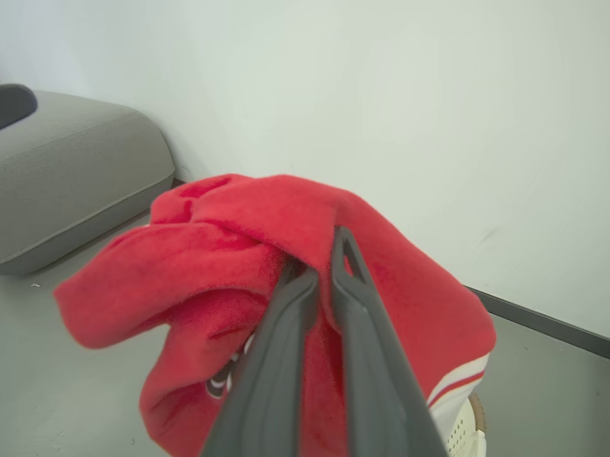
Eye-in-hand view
I need to know if point (536, 234) is closer than 700 millimeters to the camera.
Yes.
I need to know if point (386, 89) is closer than 200 millimeters to the camera.
No.
I need to know if point (290, 90) is closer than 500 millimeters to the camera.
No.
I need to know if point (4, 356) is closer than 1000 millimeters to the camera.
Yes.
I need to know if point (567, 108) is closer than 580 millimeters to the camera.
Yes.
